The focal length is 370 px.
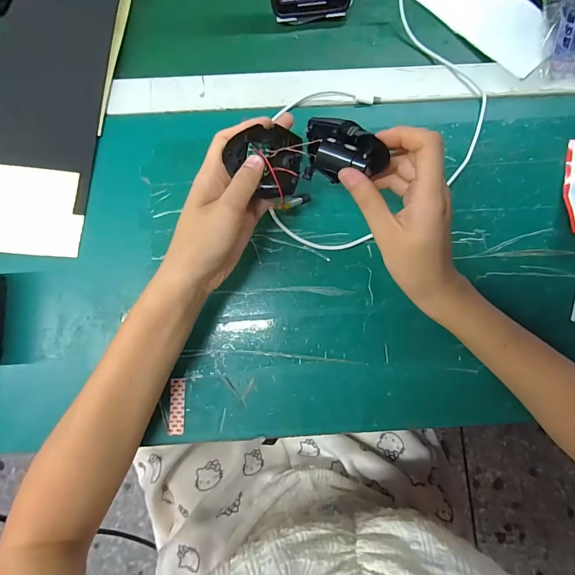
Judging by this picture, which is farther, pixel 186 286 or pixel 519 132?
pixel 519 132

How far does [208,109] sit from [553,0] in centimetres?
37.1

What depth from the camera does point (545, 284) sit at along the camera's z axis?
32.0cm

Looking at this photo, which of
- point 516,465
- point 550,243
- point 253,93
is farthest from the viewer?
point 516,465

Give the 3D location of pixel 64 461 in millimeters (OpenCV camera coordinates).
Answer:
(-151, 116, 274)

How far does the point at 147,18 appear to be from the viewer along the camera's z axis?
0.367 m

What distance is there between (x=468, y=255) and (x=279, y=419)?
0.728ft

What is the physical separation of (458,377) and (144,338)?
0.257 m

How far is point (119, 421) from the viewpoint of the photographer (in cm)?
28.3

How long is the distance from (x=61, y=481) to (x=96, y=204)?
221mm

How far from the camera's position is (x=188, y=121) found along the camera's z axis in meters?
0.352

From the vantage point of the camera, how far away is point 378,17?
14.27 inches

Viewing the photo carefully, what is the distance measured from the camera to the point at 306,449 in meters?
0.485

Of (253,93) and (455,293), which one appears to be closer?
(455,293)

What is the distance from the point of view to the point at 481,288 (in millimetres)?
327

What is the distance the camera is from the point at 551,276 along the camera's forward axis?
32.0 cm

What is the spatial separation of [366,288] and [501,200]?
15.4 cm

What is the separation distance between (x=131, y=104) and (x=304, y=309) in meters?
0.261

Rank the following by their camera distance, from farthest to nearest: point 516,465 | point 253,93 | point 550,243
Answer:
point 516,465
point 253,93
point 550,243

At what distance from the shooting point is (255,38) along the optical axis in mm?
367

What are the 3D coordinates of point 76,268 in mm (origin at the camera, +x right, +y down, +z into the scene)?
(-190, -20, 344)

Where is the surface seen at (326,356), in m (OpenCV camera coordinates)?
(0.035, 0.058, 0.328)
